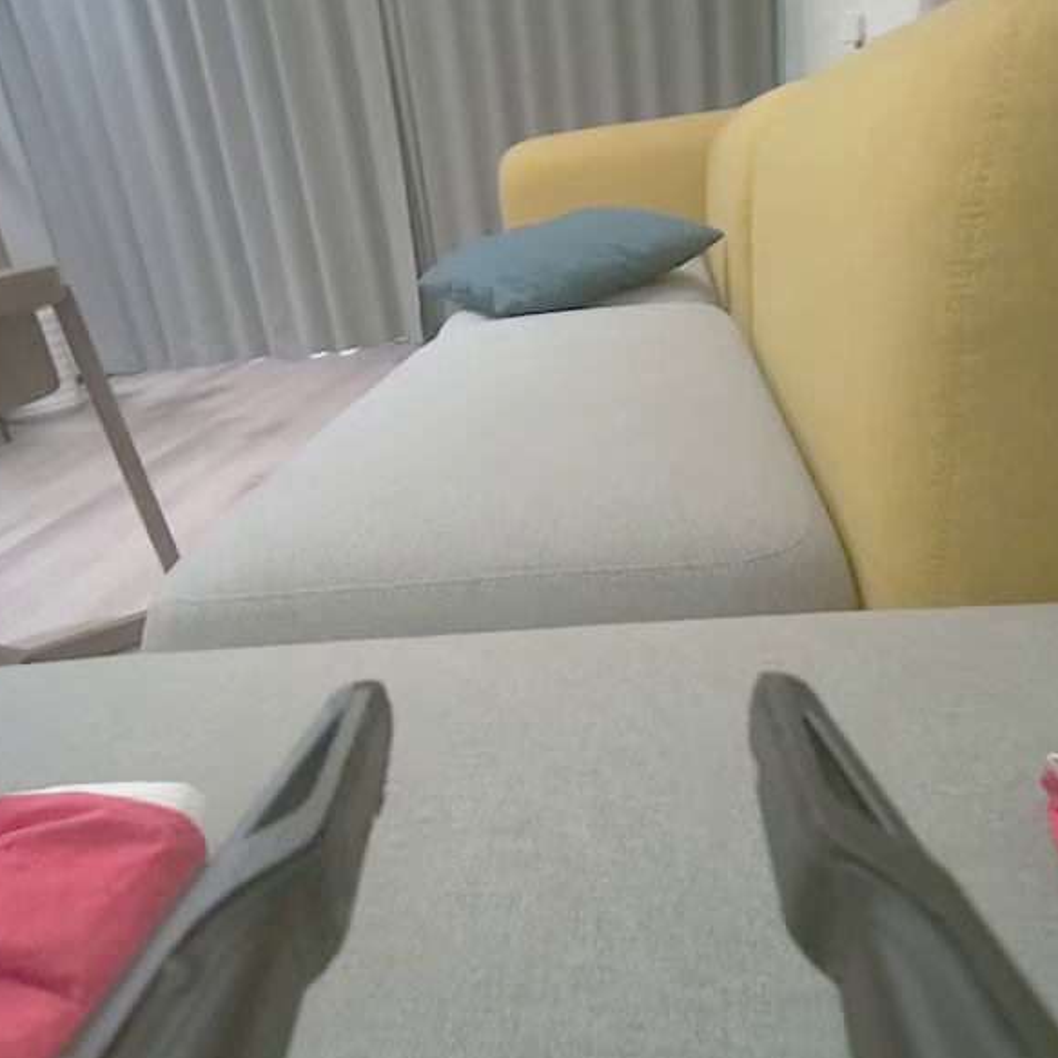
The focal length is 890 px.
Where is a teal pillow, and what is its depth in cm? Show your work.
Location: (581, 256)
Opposite edges: (442, 297), (701, 223)
Size in pixels = sqrt((701 - 442)**2 + (297 - 223)**2) = 269 px
Actual size ~ 52.9 cm
Depth = focal length * actual size / size in pixels = 890 * 52.9 / 269 = 175.0 cm
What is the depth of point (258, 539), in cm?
72.7
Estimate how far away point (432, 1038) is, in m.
0.247
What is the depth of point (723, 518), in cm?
67.2
